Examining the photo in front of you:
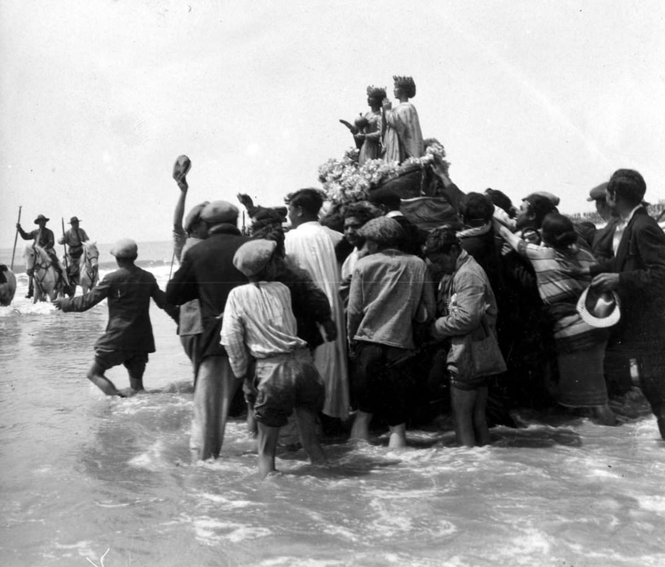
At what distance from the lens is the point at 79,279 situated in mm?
18500

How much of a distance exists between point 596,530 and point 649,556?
0.34 metres

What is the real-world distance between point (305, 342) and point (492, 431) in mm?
2014

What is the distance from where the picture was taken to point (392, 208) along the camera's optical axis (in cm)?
657

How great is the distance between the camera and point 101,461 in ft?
18.1

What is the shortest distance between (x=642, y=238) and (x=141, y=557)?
3.62 meters

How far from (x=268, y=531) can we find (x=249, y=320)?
130 cm

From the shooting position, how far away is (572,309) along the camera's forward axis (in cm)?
611

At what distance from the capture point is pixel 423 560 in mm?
3689

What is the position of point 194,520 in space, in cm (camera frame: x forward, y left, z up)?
(427, 75, -128)

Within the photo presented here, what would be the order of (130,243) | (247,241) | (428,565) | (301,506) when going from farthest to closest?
(130,243)
(247,241)
(301,506)
(428,565)

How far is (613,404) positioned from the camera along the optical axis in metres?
6.87

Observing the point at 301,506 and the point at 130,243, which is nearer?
the point at 301,506

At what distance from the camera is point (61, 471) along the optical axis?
5246 millimetres

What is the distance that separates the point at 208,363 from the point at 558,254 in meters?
2.80

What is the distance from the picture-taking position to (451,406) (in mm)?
5688

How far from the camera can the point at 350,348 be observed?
5934 millimetres

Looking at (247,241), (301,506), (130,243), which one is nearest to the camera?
(301,506)

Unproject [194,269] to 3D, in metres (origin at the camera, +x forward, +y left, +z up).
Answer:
(5.21, 0.92, 0.09)

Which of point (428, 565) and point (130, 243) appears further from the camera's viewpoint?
point (130, 243)

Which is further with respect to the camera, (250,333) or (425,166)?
(425,166)

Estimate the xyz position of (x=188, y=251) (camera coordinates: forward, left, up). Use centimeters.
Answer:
(524, 96, 21)

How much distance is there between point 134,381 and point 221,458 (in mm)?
2375
